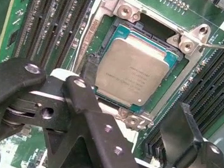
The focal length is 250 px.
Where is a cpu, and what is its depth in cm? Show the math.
Pixel: (132, 72)
Edge pixels: (116, 101), (150, 39)
Size in the image = sqrt((150 - 116)**2 + (101 - 39)**2) = 71 px
Actual size ~ 5.0 cm
Depth = focal length * actual size / size in the image = 250 * 5.0 / 71 = 17.6 cm
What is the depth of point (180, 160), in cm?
12.0
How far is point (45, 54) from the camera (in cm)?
16.9
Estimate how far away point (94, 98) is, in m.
0.10
